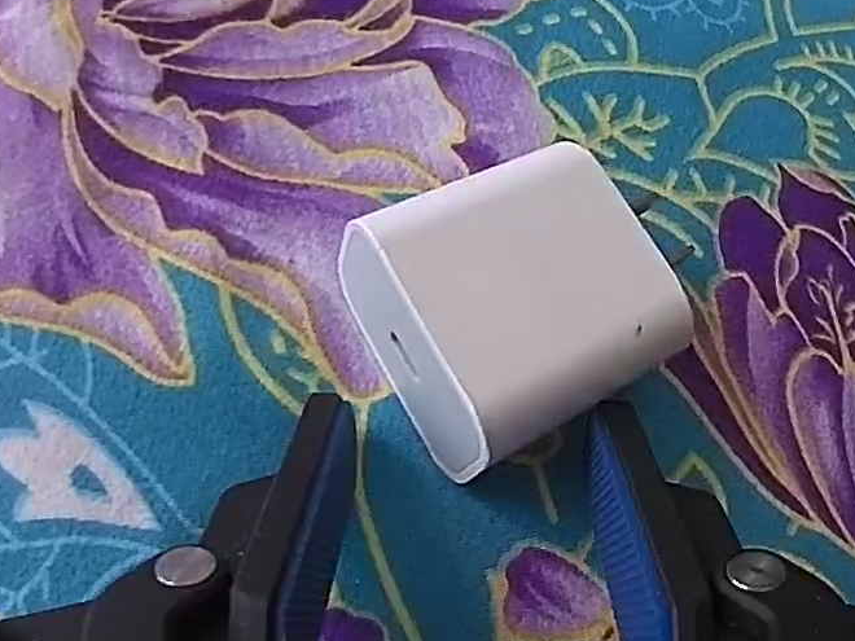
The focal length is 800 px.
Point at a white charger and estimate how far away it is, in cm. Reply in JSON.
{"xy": [513, 308], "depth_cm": 11.7}
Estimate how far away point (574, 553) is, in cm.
12.0
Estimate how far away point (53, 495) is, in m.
0.105
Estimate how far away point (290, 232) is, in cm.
13.9
